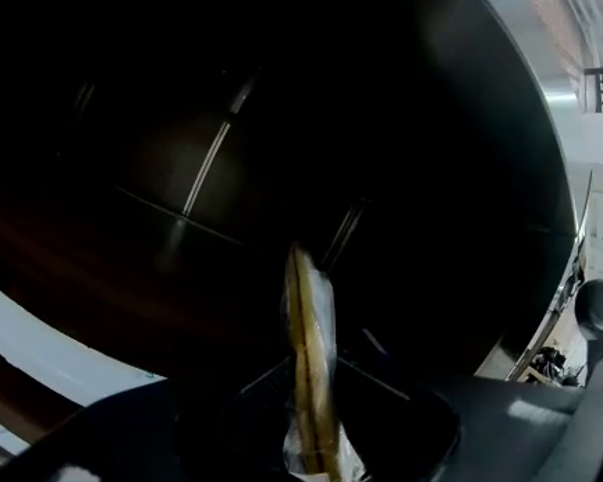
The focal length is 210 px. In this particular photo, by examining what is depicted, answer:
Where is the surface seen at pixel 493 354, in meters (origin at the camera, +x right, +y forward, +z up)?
(0.198, 0.152, -0.116)

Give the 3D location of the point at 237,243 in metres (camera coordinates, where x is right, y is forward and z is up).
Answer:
(-0.146, 0.467, -0.004)

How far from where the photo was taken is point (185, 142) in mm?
391

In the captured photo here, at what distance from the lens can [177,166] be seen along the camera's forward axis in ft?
1.309

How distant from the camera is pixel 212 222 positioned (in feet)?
1.462

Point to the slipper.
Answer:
[307,357]

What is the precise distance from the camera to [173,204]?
415 mm

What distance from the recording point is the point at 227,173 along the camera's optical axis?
430 mm

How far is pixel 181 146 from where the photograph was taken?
39.1 cm

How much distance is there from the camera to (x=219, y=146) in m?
0.411

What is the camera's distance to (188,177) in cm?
41.0

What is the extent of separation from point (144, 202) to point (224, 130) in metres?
0.230
